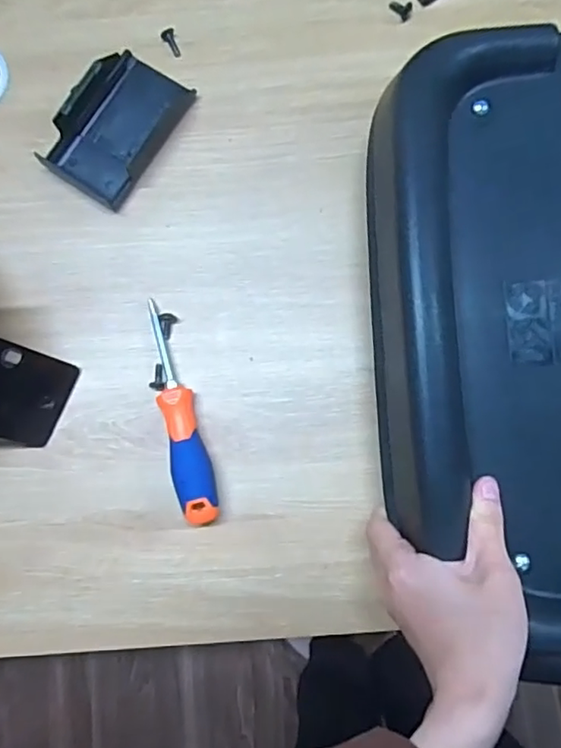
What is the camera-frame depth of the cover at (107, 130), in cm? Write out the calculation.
Opposite edges: (153, 68), (71, 186)
Real size across the view ~ 12.2 cm
Size in pixels = sqrt((153 - 71)**2 + (186 - 68)**2) = 144 px
Focal length ~ 590 px
Depth = focal length * real size / size in pixels = 590 * 12.2 / 144 = 50.0 cm
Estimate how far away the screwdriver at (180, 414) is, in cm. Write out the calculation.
Opposite edges: (153, 301), (204, 527)
Real size across the view ~ 18.4 cm
Size in pixels = sqrt((204 - 153)**2 + (527 - 301)**2) = 232 px
Depth = focal length * real size / size in pixels = 590 * 18.4 / 232 = 46.8 cm
